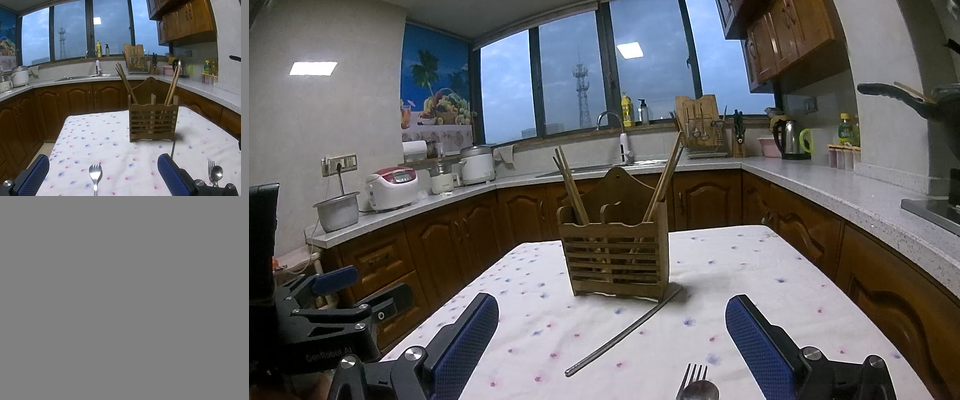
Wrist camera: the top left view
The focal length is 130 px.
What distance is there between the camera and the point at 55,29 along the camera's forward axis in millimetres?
1851

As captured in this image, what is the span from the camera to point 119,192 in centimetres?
20.9

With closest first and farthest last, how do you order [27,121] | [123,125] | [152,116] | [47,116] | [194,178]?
[194,178], [152,116], [123,125], [27,121], [47,116]

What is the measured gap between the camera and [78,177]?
244mm

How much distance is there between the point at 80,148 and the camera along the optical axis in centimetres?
35.3

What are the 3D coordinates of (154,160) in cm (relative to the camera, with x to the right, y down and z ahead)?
(9.0, 15.3, 30.4)

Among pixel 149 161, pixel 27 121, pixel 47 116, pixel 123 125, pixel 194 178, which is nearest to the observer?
pixel 194 178

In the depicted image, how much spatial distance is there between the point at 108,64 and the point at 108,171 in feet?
5.756

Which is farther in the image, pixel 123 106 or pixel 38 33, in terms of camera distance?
pixel 38 33

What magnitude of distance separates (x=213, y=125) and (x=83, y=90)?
123.7 centimetres

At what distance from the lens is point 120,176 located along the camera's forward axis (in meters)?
0.251

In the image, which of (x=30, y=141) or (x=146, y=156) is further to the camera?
(x=30, y=141)

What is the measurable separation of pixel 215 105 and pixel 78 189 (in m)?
0.727

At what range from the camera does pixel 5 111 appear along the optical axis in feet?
2.704

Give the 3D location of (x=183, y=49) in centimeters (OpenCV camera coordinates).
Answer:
(97.5, -75.8, 179.5)

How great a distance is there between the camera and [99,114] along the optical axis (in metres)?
0.620

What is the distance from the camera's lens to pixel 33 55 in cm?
188.0

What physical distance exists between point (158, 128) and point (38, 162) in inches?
14.18

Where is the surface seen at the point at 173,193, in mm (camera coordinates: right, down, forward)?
(38, 61, 67)

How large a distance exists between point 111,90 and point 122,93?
0.118m

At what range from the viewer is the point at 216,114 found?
57.7 cm

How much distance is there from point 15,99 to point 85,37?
4.732 feet
